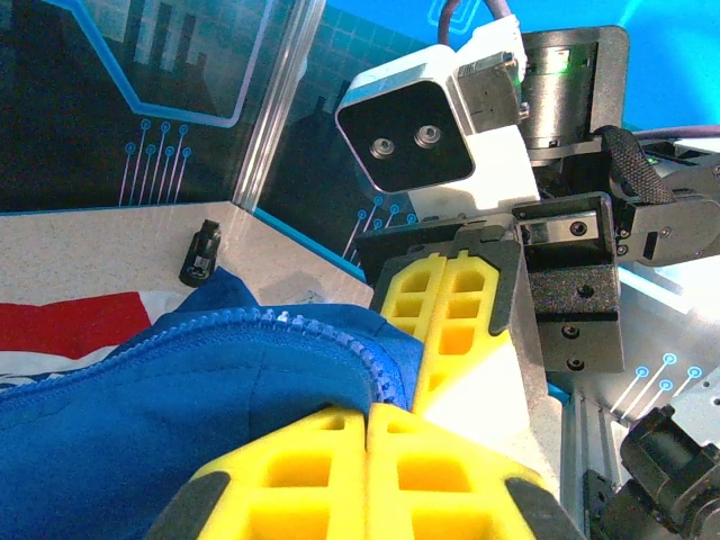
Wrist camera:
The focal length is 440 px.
In camera coordinates, the surface at (363,498) has a depth of 61 millimeters.
Behind the surface at (564,87), at a greater camera distance, sits the surface at (182,159), by 550 millimeters.
The distance between the camera and the surface at (631,221) comes out to 222 millimeters.
